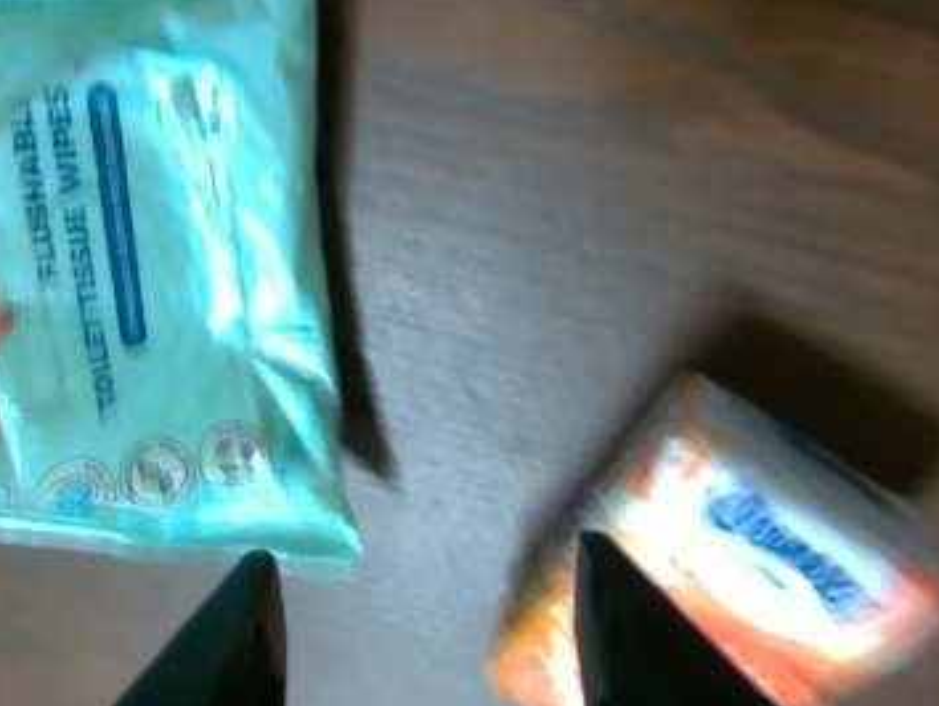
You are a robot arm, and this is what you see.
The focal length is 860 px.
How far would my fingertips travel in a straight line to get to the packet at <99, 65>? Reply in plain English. Straight-line range from the fingertips to the packet at <99, 65>: 0.10 m.
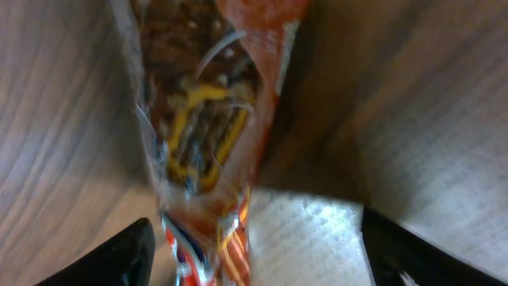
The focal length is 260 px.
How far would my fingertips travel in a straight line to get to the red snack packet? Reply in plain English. Straight-line range from the fingertips to the red snack packet: 0.07 m.
